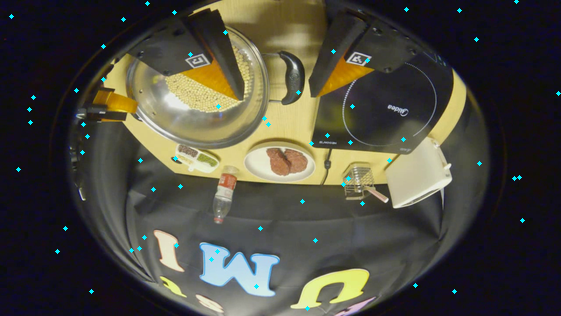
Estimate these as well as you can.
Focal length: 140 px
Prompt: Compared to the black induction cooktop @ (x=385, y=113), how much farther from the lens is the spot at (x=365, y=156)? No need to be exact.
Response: 20 cm

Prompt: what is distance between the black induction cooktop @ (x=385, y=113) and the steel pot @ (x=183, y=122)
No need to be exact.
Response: 40 cm

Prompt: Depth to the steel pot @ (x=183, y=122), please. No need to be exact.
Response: 25 cm

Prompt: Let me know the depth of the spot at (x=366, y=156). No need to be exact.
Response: 38 cm

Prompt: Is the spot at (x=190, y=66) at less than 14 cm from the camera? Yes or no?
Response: Yes

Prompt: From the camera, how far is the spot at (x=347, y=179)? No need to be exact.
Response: 44 cm

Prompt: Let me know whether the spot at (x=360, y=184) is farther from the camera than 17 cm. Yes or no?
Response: Yes

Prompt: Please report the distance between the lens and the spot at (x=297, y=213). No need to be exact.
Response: 52 cm

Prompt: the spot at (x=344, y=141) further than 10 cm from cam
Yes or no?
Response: Yes

